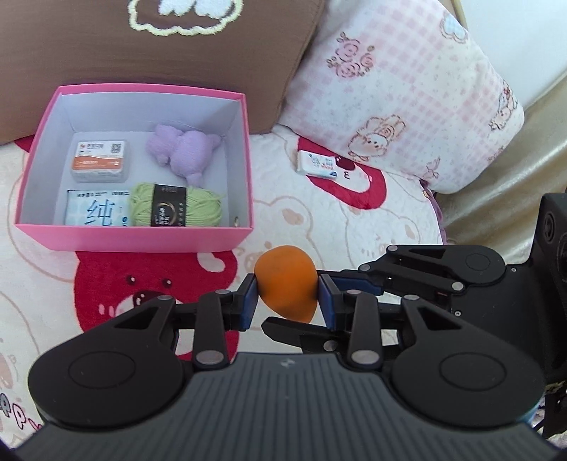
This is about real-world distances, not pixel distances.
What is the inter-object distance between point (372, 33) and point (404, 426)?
447 millimetres

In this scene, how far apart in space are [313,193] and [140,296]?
33.5 centimetres

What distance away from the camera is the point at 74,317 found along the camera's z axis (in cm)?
24.1

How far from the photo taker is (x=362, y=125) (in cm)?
47.8

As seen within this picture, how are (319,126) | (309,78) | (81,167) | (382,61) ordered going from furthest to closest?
(319,126), (309,78), (382,61), (81,167)

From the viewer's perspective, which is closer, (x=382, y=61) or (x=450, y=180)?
(x=382, y=61)

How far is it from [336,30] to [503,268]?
395 millimetres

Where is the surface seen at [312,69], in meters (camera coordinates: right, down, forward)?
(0.044, -0.252, 0.395)

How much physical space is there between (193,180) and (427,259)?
1.046 ft

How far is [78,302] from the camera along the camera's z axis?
0.824 ft

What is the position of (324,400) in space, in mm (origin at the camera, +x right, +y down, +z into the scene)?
(8, 39, 46)

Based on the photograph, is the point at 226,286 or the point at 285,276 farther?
the point at 226,286

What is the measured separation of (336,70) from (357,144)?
0.175 metres

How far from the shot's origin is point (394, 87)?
40.4cm

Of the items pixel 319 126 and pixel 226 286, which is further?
pixel 319 126

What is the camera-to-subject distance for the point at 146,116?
34.3 centimetres

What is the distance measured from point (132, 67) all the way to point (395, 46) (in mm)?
397

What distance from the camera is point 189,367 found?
0.192 ft

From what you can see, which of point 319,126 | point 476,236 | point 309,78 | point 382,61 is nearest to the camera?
point 382,61

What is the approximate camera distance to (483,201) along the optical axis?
74.4 cm

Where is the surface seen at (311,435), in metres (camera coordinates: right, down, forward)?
(0.005, 0.041, 0.038)

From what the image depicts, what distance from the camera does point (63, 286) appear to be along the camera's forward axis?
0.816 ft

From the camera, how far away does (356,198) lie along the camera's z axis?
0.522 meters
